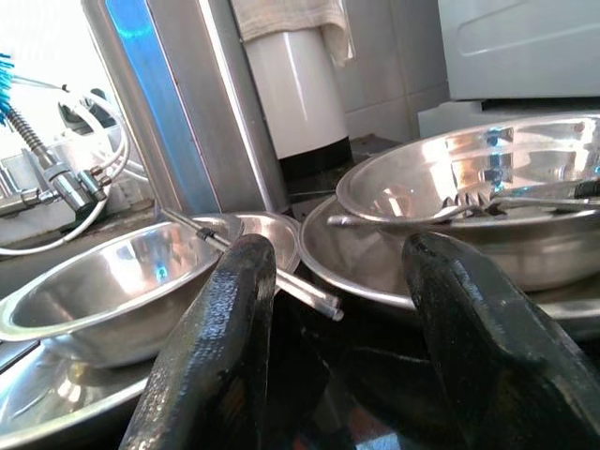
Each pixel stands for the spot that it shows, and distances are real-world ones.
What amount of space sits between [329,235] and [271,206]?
0.122 metres

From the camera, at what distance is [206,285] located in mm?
73

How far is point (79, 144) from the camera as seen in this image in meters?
0.552

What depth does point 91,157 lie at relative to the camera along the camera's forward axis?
55.8cm

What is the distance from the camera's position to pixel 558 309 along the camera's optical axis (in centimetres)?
10.7

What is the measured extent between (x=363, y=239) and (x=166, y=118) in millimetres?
187

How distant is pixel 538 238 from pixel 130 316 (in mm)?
161

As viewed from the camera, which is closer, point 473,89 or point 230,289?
point 230,289

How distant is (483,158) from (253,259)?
0.634ft

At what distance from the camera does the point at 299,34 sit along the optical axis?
0.442 metres

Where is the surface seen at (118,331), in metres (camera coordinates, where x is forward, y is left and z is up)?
(0.159, 0.077, -0.048)

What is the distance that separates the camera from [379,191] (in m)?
0.220

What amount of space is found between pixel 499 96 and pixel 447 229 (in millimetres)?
334

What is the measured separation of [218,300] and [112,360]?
0.461 ft

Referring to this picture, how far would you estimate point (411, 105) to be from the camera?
65.0cm

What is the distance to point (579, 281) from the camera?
0.158 meters

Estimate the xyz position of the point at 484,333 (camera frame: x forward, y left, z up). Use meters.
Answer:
(0.062, -0.031, -0.019)

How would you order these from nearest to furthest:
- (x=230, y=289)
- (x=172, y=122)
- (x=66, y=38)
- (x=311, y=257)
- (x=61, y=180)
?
(x=230, y=289) → (x=311, y=257) → (x=172, y=122) → (x=61, y=180) → (x=66, y=38)

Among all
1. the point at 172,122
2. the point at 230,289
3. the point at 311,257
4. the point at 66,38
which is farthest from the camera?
the point at 66,38

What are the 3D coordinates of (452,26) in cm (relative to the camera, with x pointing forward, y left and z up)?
(43.9, -18.3, 22.9)

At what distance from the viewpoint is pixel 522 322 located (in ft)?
0.198

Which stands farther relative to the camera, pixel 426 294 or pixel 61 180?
pixel 61 180

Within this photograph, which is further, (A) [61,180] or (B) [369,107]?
(B) [369,107]
